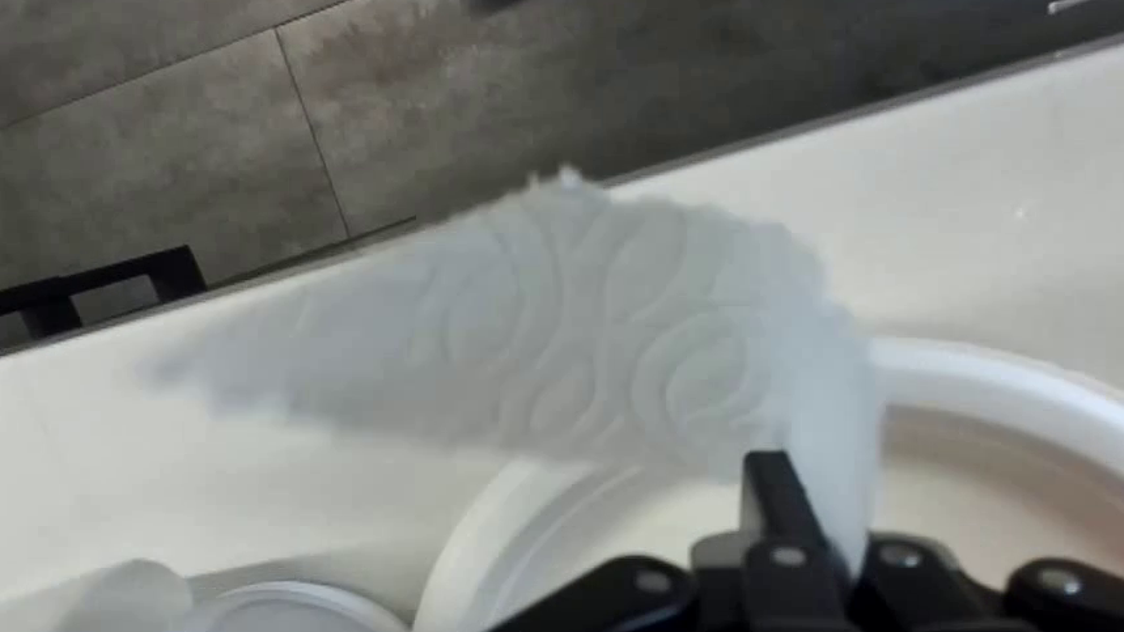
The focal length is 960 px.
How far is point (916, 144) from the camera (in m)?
0.199
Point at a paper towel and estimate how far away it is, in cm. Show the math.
Location: (594, 329)
Edges: (512, 452), (583, 184)
Apparent size = √((583 − 512)² + (452 − 184)²) = 277 px
True size ≈ 6.8 cm
Distance = focal length × true size ÷ apparent size = 960 × 6.8 ÷ 277 = 23.6 cm
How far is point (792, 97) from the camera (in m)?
1.046
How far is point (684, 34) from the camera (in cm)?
104.7
